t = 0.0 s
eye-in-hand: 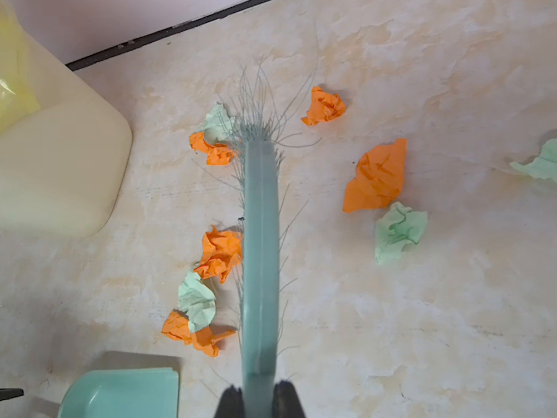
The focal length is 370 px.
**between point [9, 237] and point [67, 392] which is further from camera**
Point [9, 237].

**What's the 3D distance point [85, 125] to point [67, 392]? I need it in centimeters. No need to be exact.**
28 cm.

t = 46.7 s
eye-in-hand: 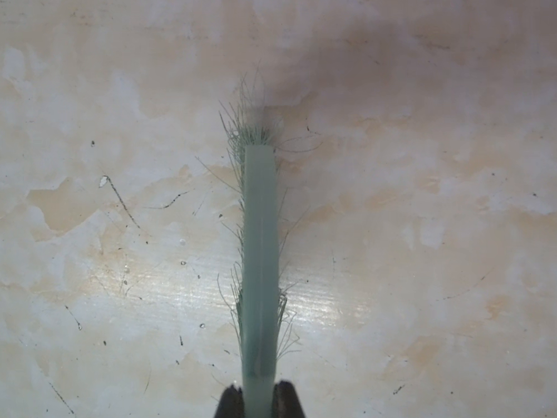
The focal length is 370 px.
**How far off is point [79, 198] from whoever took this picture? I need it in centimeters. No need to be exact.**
22 cm.

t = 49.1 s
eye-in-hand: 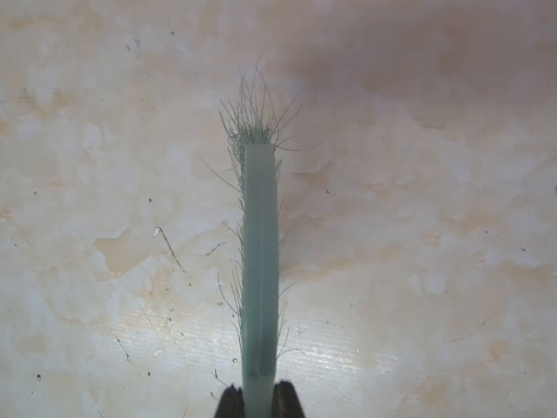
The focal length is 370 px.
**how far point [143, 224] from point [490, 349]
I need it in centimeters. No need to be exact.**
24 cm.

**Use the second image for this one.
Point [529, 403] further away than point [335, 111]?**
Yes.

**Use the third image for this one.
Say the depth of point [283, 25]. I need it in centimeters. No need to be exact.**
24 cm.

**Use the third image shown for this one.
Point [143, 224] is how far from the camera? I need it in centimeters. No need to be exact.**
26 cm.

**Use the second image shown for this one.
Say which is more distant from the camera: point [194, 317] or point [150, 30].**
Point [194, 317].

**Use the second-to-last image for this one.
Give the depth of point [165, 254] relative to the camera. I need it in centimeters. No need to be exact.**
22 cm.

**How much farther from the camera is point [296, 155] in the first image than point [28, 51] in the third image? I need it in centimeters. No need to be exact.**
14 cm.

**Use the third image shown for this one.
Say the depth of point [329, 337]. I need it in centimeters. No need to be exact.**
26 cm.

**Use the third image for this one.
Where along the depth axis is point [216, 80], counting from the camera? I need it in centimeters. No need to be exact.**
25 cm.

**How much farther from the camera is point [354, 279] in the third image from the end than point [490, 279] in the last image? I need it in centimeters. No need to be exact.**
8 cm.

